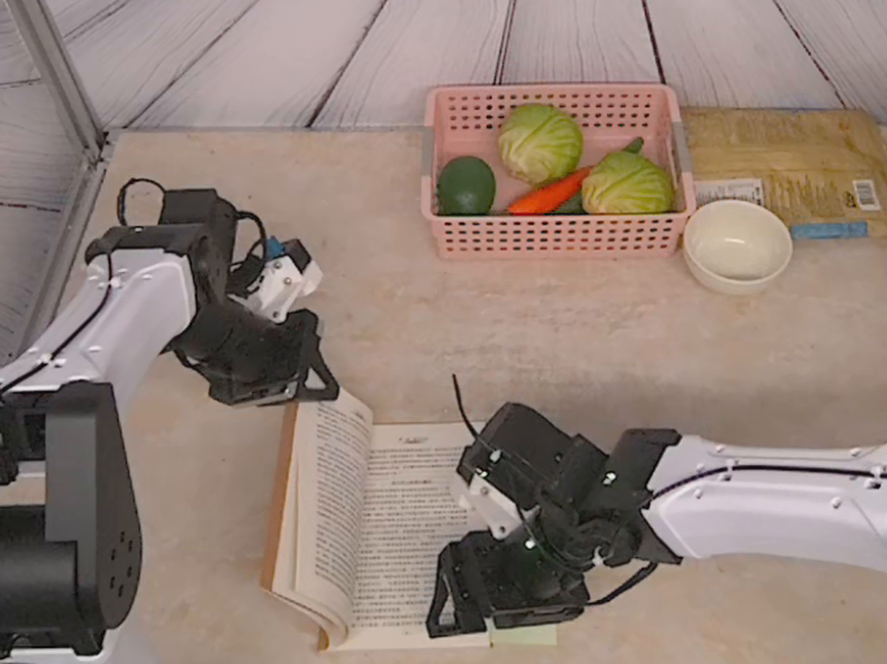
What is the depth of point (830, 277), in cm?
109.0
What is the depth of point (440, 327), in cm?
105.5
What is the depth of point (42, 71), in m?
1.163
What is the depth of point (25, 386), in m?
0.515
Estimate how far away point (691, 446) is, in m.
0.633
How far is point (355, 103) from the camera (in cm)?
124.2
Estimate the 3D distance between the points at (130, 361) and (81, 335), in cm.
3.4
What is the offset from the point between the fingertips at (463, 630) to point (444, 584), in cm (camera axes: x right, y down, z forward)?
-1.4, -5.2, -3.8
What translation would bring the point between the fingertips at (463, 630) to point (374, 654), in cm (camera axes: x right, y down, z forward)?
-7.7, 3.0, 2.4
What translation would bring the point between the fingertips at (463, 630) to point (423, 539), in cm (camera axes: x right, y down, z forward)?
-3.9, -5.1, 7.2
